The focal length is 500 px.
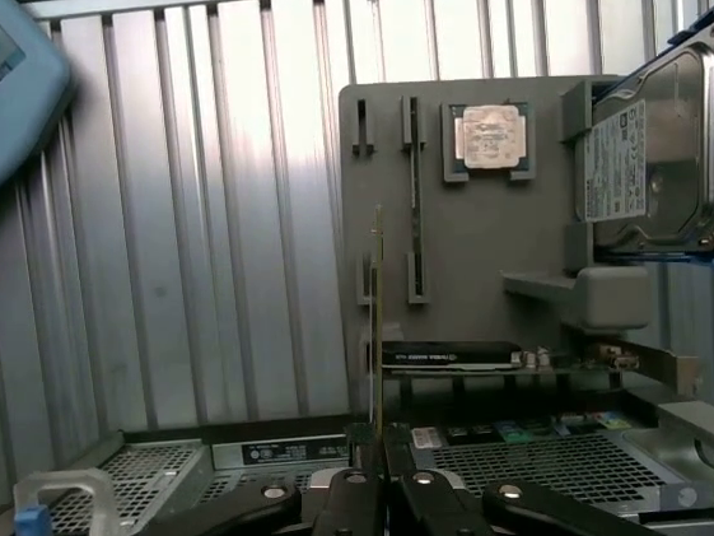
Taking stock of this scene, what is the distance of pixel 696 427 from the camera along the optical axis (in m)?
0.283

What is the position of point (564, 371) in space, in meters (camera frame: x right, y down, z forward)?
(0.123, 0.061, 0.296)

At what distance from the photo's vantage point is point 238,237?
0.378m

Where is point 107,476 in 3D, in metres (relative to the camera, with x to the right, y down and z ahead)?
(-0.129, 0.108, 0.251)

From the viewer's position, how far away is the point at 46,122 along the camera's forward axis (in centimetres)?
34.8

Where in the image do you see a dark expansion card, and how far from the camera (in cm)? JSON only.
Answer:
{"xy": [455, 354], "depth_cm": 30.0}

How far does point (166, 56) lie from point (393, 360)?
0.283 m

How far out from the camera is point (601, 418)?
0.348m

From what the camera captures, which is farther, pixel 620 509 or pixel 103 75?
pixel 103 75

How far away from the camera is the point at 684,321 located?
14.85 inches

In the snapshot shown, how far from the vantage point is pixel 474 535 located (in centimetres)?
8.2

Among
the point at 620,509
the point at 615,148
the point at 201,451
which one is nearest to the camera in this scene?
the point at 620,509

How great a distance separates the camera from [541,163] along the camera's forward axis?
0.365 m

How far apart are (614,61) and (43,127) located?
412mm

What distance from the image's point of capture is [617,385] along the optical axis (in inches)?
14.48

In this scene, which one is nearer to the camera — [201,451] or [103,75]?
[201,451]

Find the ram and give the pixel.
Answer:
[378, 318]

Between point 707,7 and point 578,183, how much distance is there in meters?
0.169

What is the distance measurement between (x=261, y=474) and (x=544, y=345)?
22.5 cm
